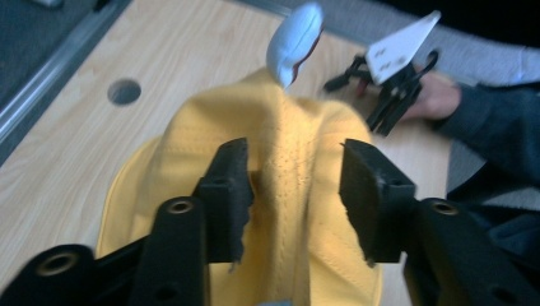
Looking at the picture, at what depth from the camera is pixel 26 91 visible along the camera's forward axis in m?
1.09

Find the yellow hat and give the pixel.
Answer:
(287, 145)

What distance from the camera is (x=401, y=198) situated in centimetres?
7.4

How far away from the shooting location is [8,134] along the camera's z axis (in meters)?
1.02

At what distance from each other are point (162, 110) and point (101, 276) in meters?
0.39

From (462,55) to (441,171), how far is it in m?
1.22

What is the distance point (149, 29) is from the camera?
477 millimetres

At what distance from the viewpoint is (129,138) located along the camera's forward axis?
1.314 ft

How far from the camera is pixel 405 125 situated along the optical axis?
0.45 metres

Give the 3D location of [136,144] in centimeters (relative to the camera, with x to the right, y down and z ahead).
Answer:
(-19.2, -1.2, 39.8)

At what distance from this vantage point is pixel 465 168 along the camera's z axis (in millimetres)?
1122

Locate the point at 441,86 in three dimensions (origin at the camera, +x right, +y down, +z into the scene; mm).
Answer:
(242, -95, 389)

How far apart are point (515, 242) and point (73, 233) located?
59.6cm

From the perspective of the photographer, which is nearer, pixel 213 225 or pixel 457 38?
pixel 213 225

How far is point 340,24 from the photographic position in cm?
127.7

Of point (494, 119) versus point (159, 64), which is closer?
point (494, 119)

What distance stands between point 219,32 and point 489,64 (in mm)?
1428

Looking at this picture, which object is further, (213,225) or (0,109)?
(0,109)
